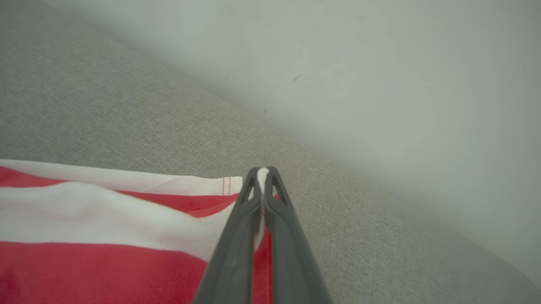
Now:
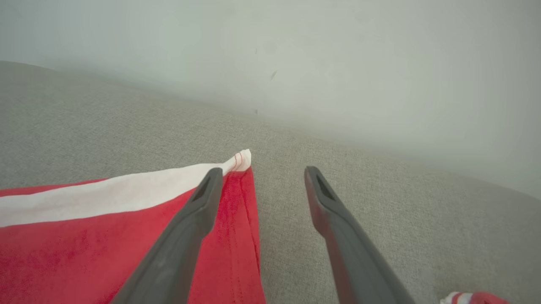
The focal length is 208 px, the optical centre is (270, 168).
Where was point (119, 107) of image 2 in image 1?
[114, 70]
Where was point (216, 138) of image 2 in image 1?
[220, 137]
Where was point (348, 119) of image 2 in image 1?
[361, 145]
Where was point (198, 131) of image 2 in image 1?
[200, 124]
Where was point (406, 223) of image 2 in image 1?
[409, 287]
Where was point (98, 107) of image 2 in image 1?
[89, 64]
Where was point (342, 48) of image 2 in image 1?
[380, 72]
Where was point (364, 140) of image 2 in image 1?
[370, 170]
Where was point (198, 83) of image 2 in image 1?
[211, 63]
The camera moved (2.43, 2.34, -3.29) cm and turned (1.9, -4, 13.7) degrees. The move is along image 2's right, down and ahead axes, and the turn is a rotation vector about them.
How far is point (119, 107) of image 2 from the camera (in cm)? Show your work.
Match in image 1: (114, 70)
Lens distortion: small
Without the rotation = (114, 70) rotated by (-1.9, 4, -13.7) degrees = (121, 118)
Shift in y = 118 - 107 = 11 px
Pixels from centre = 118 - 168 = -50 px
Depth = (focal length · move down - pixels from centre · move ahead) / shift = (208 · 2.34 - (-50) · (-3.29)) / 11 = (486.72 - 164.5) / 11 = 322.22 / 11 = 29.3 cm
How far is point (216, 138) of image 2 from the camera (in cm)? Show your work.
Match in image 1: (220, 137)
Lens distortion: small
Without the rotation = (220, 137) rotated by (-1.9, 4, -13.7) degrees = (230, 155)
Shift in y = 155 - 138 = 17 px
Pixels from centre = 155 - 168 = -13 px
Depth = (focal length · move down - pixels from centre · move ahead) / shift = (208 · 2.34 - (-13) · (-3.29)) / 17 = (486.72 - 42.77) / 17 = 443.95 / 17 = 26.1 cm
